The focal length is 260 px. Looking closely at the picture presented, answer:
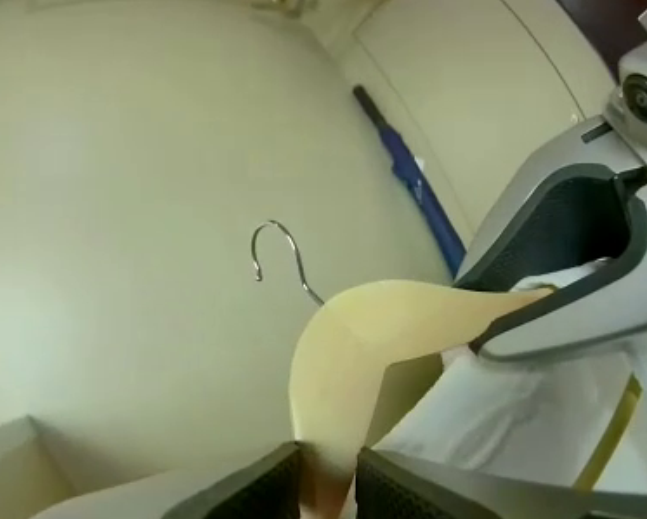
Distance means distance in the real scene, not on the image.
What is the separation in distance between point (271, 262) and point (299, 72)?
0.561 meters

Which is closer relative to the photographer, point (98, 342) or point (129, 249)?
point (98, 342)

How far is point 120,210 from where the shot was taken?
1.046ft

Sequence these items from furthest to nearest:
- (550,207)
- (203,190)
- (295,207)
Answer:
(295,207)
(203,190)
(550,207)

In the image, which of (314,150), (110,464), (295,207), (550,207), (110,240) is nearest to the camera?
(550,207)

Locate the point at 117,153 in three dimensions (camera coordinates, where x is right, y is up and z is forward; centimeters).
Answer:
(-30.9, 17.4, 34.0)

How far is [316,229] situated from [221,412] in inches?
13.51

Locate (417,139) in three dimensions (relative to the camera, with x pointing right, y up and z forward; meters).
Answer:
(0.258, 0.345, 0.709)

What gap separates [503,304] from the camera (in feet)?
0.346

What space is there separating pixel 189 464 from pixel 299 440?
0.925ft

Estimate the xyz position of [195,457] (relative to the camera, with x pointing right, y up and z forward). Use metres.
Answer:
(-0.168, -0.243, 0.253)

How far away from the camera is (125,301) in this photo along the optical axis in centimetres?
28.6

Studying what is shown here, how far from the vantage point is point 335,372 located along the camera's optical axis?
4.22 inches

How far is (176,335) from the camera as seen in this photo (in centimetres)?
30.4

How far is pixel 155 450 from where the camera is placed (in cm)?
23.3

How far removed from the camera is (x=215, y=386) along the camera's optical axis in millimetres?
305

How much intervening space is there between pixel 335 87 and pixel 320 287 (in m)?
0.609

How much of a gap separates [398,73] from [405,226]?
0.443m

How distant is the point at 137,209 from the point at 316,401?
0.373m

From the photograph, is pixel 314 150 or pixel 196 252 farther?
pixel 314 150

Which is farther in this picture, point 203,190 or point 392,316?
point 203,190

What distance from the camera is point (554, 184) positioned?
9.4 cm

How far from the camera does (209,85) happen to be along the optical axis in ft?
1.565
